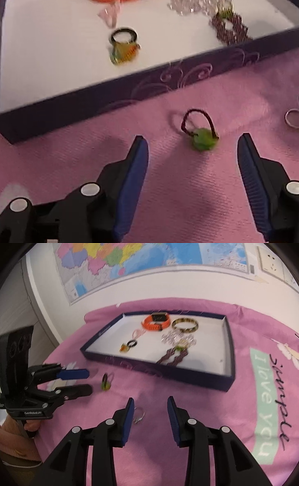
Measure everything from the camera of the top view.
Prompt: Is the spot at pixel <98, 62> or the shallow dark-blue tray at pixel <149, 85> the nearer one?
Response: The shallow dark-blue tray at pixel <149, 85> is nearer the lens.

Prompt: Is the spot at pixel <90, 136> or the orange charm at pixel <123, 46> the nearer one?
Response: The spot at pixel <90, 136> is nearer the lens.

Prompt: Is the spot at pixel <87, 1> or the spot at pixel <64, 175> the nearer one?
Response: The spot at pixel <64, 175> is nearer the lens.

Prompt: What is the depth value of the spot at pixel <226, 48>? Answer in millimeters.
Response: Depth: 159 mm.

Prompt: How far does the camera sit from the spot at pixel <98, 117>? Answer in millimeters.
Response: 164 mm from the camera.

